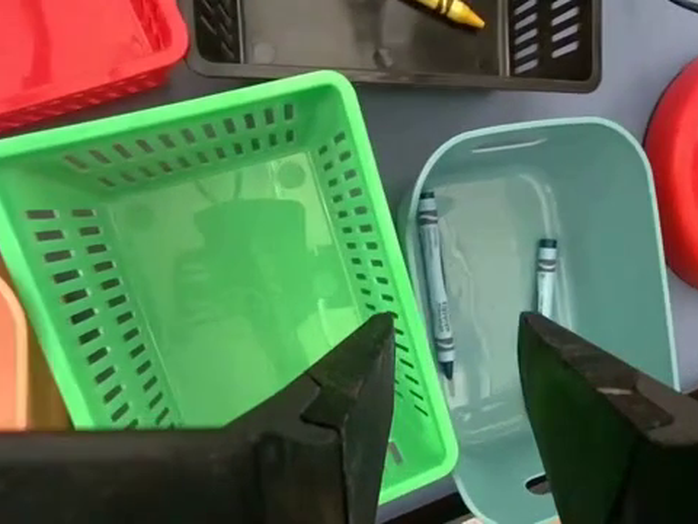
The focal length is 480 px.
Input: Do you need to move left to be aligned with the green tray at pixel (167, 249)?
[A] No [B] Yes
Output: B
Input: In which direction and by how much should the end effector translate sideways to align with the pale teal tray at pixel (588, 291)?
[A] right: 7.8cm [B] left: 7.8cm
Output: A
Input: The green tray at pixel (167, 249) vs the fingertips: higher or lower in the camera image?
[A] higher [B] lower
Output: A
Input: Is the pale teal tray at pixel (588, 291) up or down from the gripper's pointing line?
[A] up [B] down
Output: B
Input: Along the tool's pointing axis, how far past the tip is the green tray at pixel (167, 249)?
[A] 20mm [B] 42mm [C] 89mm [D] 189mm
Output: C
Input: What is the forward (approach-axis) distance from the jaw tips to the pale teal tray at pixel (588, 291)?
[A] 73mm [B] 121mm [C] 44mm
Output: B
